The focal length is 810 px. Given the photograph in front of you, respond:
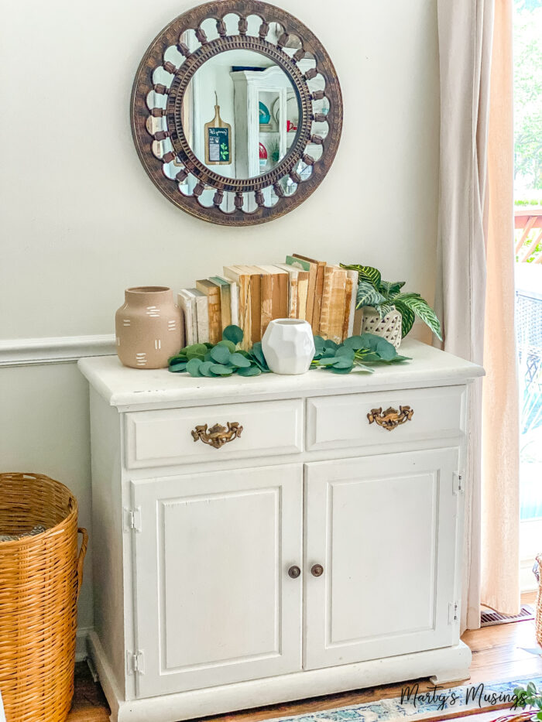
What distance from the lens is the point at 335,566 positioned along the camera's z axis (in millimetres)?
2072

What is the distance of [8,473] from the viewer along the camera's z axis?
85.4 inches

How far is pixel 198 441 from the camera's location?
1.90 meters

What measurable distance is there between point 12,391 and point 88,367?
0.27 meters

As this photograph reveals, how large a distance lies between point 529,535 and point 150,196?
1733 mm

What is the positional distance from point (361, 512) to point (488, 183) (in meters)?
1.08

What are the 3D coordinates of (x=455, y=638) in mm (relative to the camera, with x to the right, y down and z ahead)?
(506, 761, 2225)

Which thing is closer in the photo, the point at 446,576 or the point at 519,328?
the point at 446,576

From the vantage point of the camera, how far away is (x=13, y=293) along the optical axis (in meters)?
2.14

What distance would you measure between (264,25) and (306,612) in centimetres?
156

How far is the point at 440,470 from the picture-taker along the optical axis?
2131 mm

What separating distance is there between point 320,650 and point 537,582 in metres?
0.84

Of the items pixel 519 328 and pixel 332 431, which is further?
pixel 519 328

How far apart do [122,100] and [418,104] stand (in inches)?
34.7

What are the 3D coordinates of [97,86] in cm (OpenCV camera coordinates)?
(-45, -72, 212)

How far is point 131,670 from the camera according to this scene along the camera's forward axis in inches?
77.0

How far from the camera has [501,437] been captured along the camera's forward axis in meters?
2.53

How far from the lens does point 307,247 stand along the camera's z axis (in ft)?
7.88

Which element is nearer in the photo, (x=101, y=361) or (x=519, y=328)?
(x=101, y=361)

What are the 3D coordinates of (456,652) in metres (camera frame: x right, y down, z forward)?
(0.51, 0.80, 2.22)

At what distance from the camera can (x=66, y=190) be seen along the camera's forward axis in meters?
2.14
